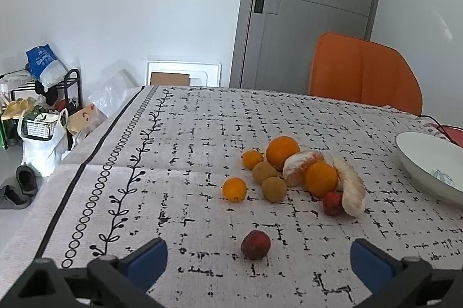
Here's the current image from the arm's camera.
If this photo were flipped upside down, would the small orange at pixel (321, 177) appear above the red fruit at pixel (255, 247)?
no
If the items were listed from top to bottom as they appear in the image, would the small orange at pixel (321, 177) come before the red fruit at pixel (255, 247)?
yes
